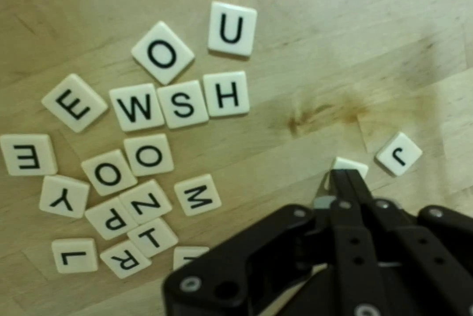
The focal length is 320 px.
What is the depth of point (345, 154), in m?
0.171
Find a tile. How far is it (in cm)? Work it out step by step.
Position in the image: (161, 52)
Opposite edges: (147, 69), (178, 37)
Span in pixels = √((178 - 147)² + (69 - 37)²) = 45 px
Physical span ≈ 1.9 cm
Depth = focal length × physical span / span in pixels = 320 × 1.9 / 45 = 13.5 cm
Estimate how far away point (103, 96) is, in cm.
14.1
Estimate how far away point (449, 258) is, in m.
0.089
